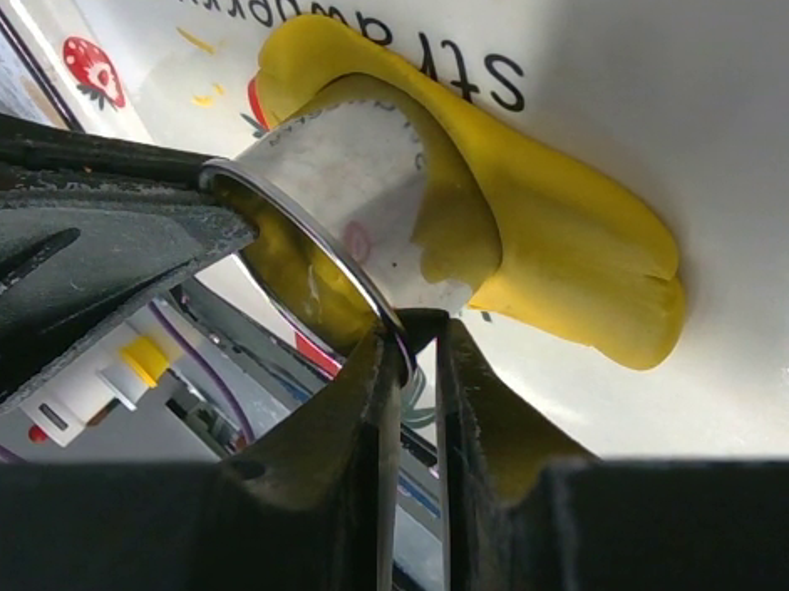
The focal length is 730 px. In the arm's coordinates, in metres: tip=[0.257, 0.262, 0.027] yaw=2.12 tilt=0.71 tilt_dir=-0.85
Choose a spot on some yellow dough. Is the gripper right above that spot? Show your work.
Yellow dough: pixel (582, 280)
Going straight down, the gripper lands at: (467, 276)
Error right in the picture ~ 0.024 m
Error up in the picture ~ 0.023 m
Picture right, in the arm's axes = (cos(yaw), sin(yaw)) = (cos(2.12), sin(2.12)) = (-0.522, 0.853)
Picture up, in the arm's axes = (-sin(yaw), cos(yaw)) = (-0.853, -0.522)
Move = error right * picture right + error up * picture up = 0.024 * (-0.522, 0.853) + 0.023 * (-0.853, -0.522) = (-0.032, 0.008) m
Goal = tip + move = (0.257, 0.262) + (-0.032, 0.008) = (0.225, 0.270) m
Distance to move = sqrt((-0.032)**2 + 0.008**2) = 0.033 m
Lined up (within 0.02 m)? 0.033 >= 0.02, so no
